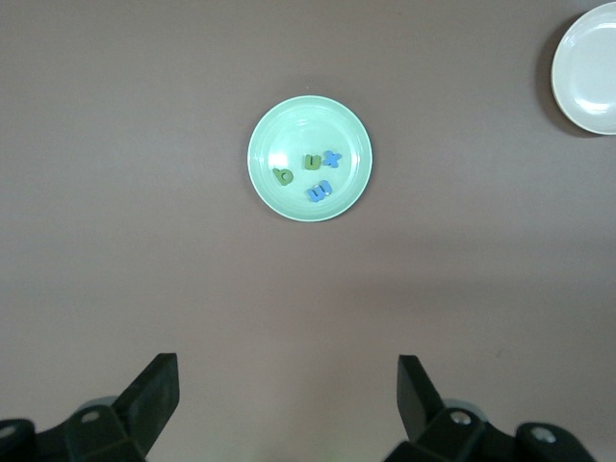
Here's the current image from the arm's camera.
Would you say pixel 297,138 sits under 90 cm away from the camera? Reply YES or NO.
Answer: YES
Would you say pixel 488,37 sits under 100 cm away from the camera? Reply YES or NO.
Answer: YES
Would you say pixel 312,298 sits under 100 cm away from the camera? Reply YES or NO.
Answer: YES
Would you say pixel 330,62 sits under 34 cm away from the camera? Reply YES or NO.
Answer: NO
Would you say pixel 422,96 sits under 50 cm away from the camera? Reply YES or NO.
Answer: NO
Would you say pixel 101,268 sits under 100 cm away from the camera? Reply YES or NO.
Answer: YES
